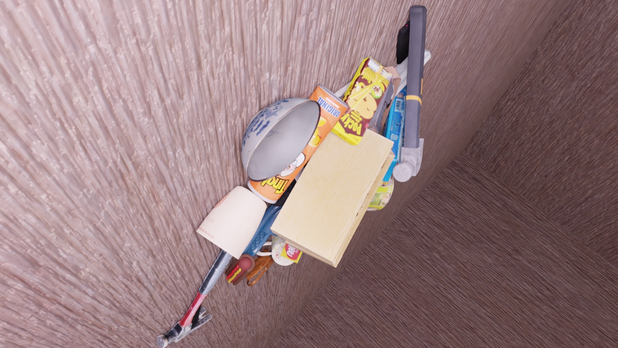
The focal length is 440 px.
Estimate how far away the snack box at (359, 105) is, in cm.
79.1
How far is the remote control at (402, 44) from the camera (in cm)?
89.0
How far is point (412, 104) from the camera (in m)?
0.82
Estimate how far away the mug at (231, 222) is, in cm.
76.5
